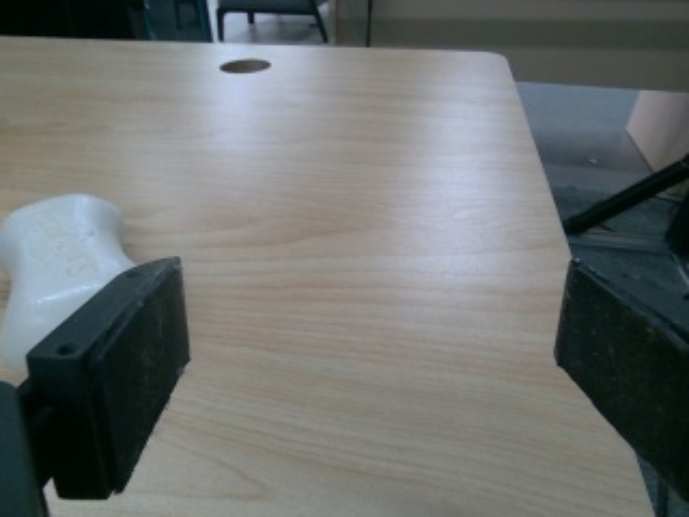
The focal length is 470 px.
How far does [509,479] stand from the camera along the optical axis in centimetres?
13.0

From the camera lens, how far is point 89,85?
424 mm

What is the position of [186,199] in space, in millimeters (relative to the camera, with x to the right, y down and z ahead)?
(-86, -32, 252)

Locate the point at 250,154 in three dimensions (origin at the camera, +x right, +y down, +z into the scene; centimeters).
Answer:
(-6.0, -6.7, 29.7)

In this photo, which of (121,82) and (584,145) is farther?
(584,145)

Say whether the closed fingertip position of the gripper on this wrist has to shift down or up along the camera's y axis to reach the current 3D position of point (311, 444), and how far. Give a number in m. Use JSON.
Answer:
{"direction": "down", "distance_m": 0.047}

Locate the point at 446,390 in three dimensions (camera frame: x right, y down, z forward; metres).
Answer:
(0.033, 0.043, 0.153)

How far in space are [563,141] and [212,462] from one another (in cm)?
210.8

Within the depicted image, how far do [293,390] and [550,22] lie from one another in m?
1.14

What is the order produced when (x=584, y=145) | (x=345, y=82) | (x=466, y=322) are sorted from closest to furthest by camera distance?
1. (x=466, y=322)
2. (x=345, y=82)
3. (x=584, y=145)

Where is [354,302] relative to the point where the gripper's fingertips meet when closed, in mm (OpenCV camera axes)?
(-3, 9, 74)

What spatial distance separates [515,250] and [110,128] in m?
0.29

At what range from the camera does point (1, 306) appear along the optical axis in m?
0.18

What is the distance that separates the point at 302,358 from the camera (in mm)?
164

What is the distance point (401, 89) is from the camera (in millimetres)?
392

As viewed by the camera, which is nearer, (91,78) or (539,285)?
(539,285)

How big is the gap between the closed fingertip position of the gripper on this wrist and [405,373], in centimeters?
5.7

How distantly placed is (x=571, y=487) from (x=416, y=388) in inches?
1.99

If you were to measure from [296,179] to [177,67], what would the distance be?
277 mm

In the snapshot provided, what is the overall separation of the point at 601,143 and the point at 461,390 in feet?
6.87

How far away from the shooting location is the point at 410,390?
0.504 feet

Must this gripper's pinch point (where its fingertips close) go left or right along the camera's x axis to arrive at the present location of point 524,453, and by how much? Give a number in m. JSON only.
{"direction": "right", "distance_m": 0.046}

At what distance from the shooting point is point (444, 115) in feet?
1.14

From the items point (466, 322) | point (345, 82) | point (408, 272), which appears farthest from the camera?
point (345, 82)

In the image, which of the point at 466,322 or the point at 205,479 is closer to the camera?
the point at 205,479

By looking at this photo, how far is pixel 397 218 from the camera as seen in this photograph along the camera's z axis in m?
0.23

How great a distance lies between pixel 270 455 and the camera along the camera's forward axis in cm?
13.6
